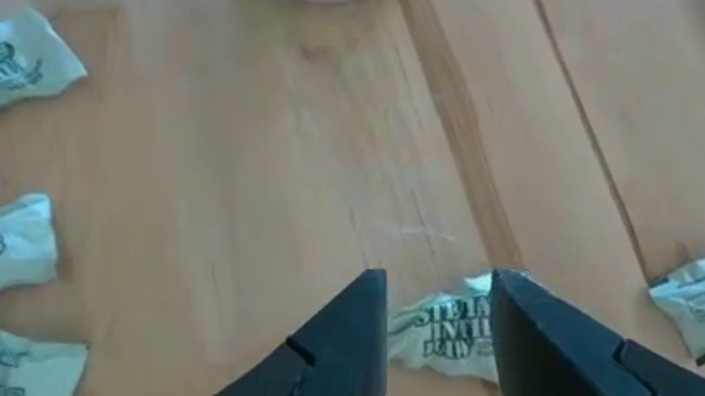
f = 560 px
pixel [329, 268] distance from lens: 17.0 cm
which nearer pixel [238, 158] or the sachet @ [443, 327]: the sachet @ [443, 327]
distance camera to pixel [282, 169]: 17.8 cm
depth reading for pixel [200, 198]: 17.8 cm
pixel [14, 282] z-depth: 17.0 cm
dist pixel [238, 158] to the sachet @ [443, 327]: 8.1 cm
pixel [151, 318] distance to camera: 17.0 cm
pixel [103, 108] camera depth: 18.6 cm
